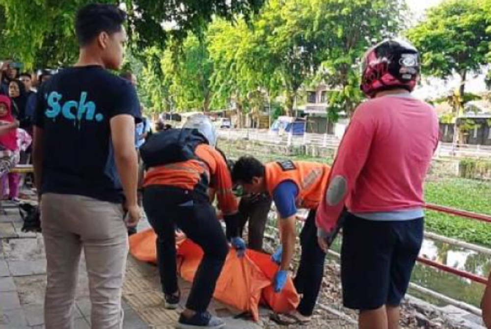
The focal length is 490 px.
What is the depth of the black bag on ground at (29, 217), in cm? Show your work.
Edges: (26, 202), (26, 232)
True size: about 26.1 cm
Size in pixels = 232 - 202 = 30 px
Distance = focal length * true size / size in pixels = 490 * 26.1 / 30 = 426.3 cm
